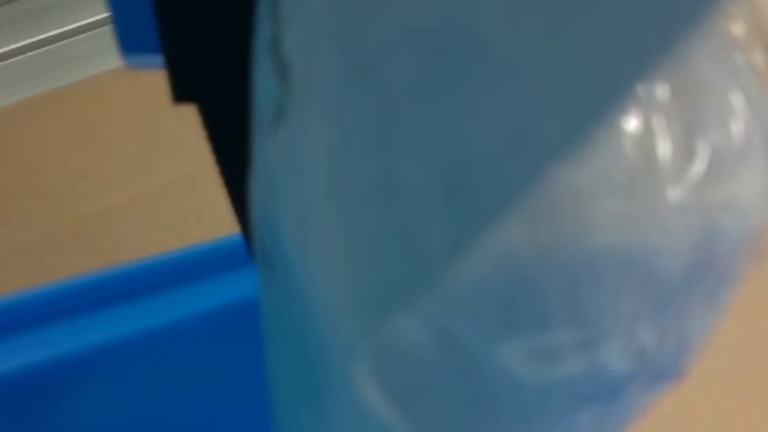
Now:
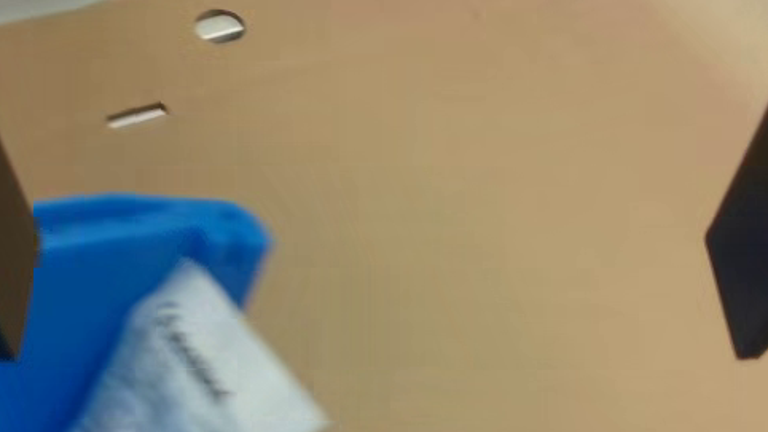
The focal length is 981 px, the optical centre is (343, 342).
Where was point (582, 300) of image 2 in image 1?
out of view
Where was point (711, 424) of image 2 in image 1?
out of view
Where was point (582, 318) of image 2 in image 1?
out of view
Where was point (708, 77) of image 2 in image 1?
out of view
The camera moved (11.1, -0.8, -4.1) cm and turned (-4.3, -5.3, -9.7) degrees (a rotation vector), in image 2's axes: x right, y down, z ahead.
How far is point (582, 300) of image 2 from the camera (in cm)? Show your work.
Match in image 1: out of view, so can't triangulate
Depth ≈ 42.2 cm
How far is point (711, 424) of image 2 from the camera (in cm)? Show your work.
Match in image 1: out of view, so can't triangulate
Depth ≈ 39.5 cm
